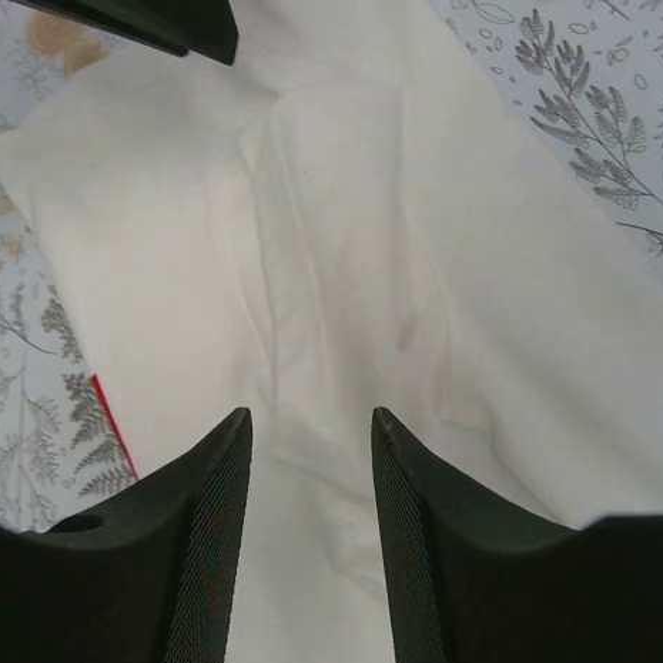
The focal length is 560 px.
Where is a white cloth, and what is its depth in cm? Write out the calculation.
Location: (310, 234)
Opposite edges: (121, 429), (597, 209)
Size in pixels = sqrt((597 - 121)**2 + (429 - 209)**2) = 524 px
Physical size ~ 24.1 cm
Depth = focal length * physical size / size in pixels = 560 * 24.1 / 524 = 25.8 cm
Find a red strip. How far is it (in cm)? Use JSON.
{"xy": [94, 378], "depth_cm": 27.7}
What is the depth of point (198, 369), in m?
0.281
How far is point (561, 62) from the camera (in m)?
0.259
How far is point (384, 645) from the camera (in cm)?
23.5
